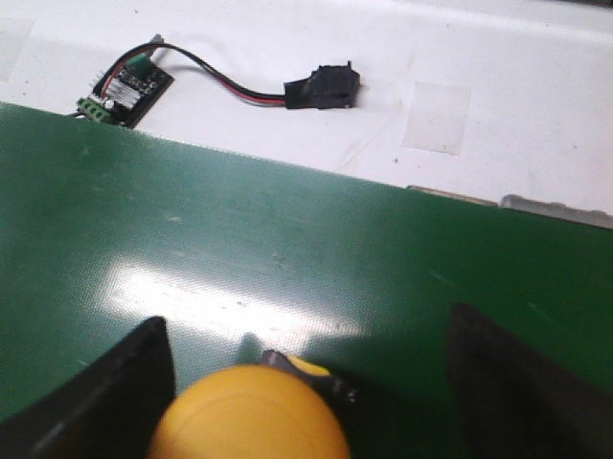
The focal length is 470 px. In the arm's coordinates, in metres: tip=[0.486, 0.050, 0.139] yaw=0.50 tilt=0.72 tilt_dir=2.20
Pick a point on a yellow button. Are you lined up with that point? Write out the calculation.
Yellow button: at (247, 411)
Spot straight below the gripper: (330, 359)
Error right in the image ≈ -0.008 m
Error up in the image ≈ -0.013 m
Image right, in the arm's axes = (cos(yaw), sin(yaw)) = (cos(0.50), sin(0.50)) = (0.878, 0.479)
Image up, in the arm's axes = (-sin(yaw), cos(yaw)) = (-0.479, 0.878)
Move = error right × image right + error up × image up = -0.008 × (0.878, 0.479) + (-0.013) × (-0.479, 0.878) = (-0.001, -0.015) m
New position = tip + move = (0.486, 0.050) + (-0.001, -0.015) = (0.485, 0.035) m
Length of the move = √((-0.001)² + (-0.015)²) = 0.015 m
Lined up (within 0.02 m)? 0.015 < 0.02, so yes
